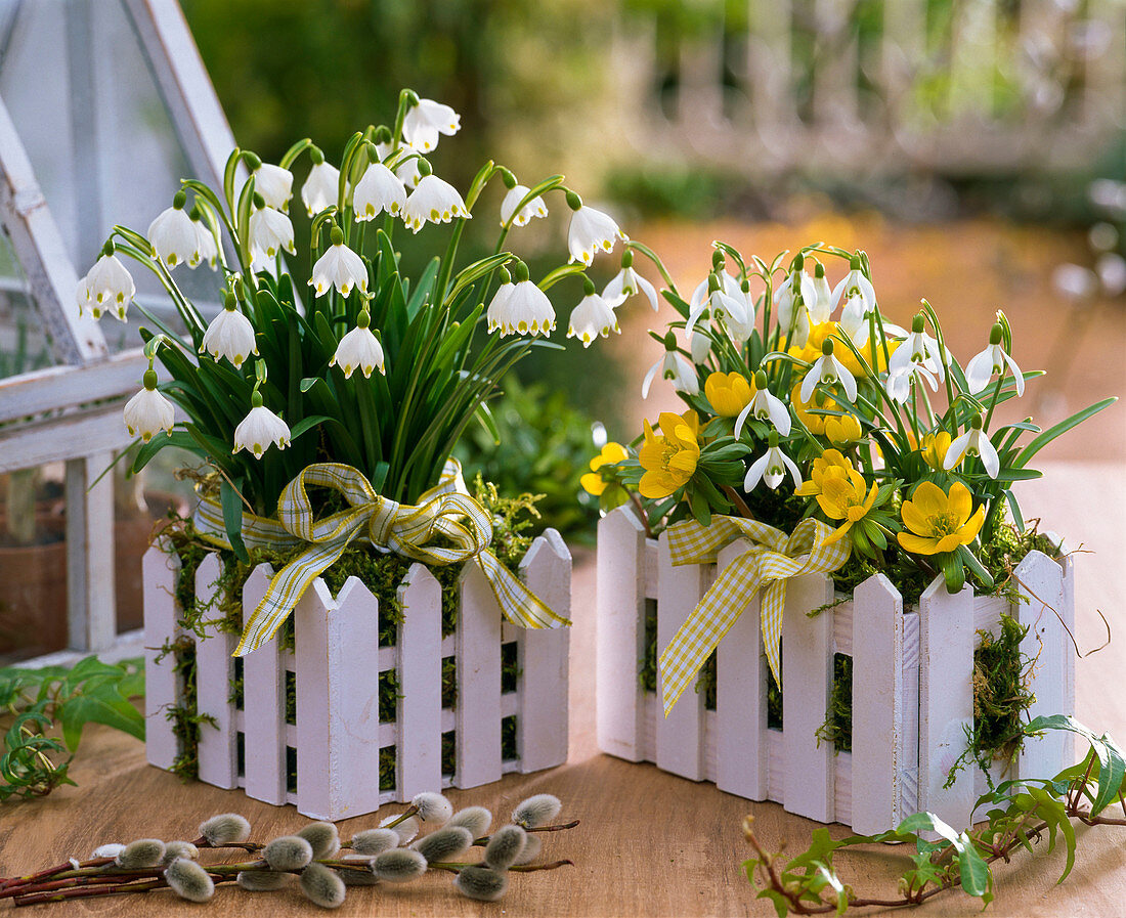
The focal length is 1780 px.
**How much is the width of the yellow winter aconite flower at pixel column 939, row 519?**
~3.4 centimeters.

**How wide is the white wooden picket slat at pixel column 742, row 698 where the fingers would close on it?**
~2.1 centimeters.

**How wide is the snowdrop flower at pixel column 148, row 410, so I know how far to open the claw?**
~1.9 centimeters.

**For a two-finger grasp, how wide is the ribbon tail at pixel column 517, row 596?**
~1.5 centimeters.

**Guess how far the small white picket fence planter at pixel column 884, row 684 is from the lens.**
~69.1 centimeters.

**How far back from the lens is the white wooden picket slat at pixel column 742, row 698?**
~74.0 centimeters.

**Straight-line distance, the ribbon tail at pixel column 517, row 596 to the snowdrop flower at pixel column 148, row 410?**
~17.3 centimeters.

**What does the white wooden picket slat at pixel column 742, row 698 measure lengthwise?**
~10.7 centimeters.

